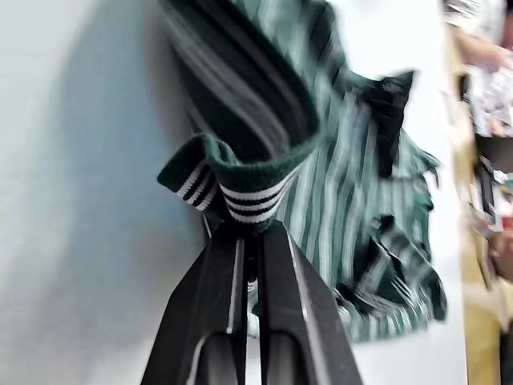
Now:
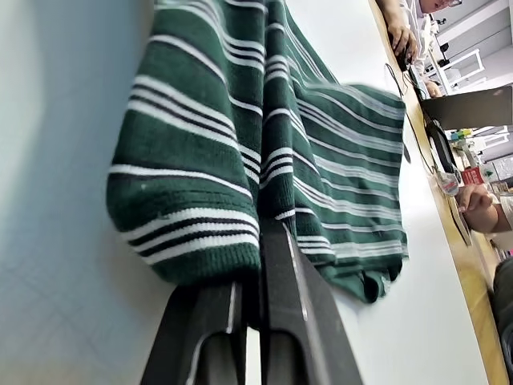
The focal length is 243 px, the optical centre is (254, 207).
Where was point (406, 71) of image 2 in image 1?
[465, 103]
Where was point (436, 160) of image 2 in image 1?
[474, 197]
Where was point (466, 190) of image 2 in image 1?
[501, 236]
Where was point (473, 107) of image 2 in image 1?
out of view
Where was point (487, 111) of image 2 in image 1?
out of view
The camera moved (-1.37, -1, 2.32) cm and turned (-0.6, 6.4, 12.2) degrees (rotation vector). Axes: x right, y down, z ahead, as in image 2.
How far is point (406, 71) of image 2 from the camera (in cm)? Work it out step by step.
Same point in image 1: (465, 103)
Lens distortion: small
Without the rotation = (465, 103) rotated by (0.6, -6.4, -12.2) degrees = (398, 72)
Shift in x = 398 - 406 = -8 px, too small to triangulate
Depth by eye ≈ 77.8 cm
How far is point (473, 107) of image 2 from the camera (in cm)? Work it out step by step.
Same point in image 1: out of view, so can't triangulate
Depth by eye ≈ 82.9 cm
